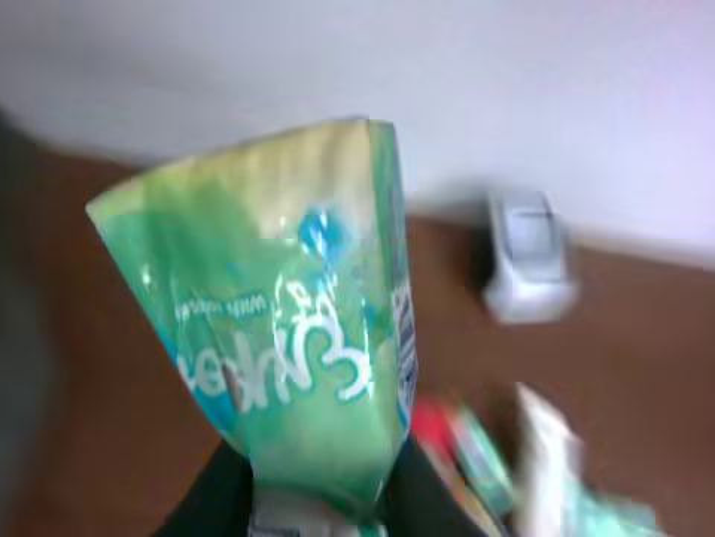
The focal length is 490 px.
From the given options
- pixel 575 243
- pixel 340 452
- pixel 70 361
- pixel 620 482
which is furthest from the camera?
pixel 575 243

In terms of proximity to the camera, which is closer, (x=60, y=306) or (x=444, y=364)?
(x=60, y=306)

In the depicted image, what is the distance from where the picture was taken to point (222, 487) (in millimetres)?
68

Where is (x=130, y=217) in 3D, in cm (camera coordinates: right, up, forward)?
(-3.7, 0.8, 7.6)

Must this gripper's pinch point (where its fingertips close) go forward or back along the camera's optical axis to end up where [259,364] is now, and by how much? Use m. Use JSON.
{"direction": "back", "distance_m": 0.021}

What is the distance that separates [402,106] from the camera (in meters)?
0.517

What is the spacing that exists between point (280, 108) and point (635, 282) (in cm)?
54.1

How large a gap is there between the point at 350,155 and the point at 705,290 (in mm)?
833

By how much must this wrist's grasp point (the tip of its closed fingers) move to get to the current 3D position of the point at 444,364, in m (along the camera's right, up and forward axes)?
(0.105, -0.074, 0.459)

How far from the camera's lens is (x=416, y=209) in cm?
65.9

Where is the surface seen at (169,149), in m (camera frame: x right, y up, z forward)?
(-0.228, 0.143, 0.569)

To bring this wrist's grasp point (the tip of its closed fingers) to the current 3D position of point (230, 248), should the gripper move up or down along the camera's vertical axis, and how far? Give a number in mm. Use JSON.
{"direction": "up", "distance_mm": 37}

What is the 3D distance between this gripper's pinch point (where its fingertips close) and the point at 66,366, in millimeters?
441

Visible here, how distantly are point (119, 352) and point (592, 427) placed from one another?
1.702 ft

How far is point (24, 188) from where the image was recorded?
1.711 feet

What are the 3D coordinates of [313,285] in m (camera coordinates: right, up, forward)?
(-0.007, -0.003, 0.071)

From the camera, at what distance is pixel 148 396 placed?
44.7 centimetres

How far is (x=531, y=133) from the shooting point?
54.6 centimetres

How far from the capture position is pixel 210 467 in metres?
0.072

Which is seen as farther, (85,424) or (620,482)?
(620,482)

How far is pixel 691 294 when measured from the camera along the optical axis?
72.0 centimetres

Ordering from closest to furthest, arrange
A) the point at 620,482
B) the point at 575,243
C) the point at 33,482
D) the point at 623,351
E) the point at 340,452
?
the point at 340,452 → the point at 33,482 → the point at 620,482 → the point at 623,351 → the point at 575,243

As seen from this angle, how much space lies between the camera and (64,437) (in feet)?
1.341

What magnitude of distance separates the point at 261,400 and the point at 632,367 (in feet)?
2.168

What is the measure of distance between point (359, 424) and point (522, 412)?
0.524m

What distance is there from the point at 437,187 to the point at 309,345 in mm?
572
